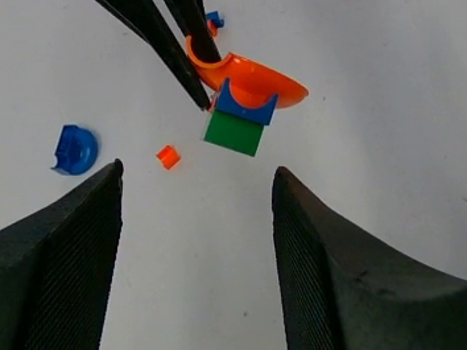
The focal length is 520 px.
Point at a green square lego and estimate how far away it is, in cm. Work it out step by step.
Pixel: (234, 132)
Edges: (209, 125), (259, 141)
Apparent span = √((259 − 209)² + (141 − 125)²) = 52 px
Physical span ≈ 1.8 cm
Distance = focal length × physical span ÷ apparent span = 520 × 1.8 ÷ 52 = 18.0 cm
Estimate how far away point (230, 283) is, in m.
0.402
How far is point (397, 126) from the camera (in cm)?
40.1
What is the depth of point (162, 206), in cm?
45.8
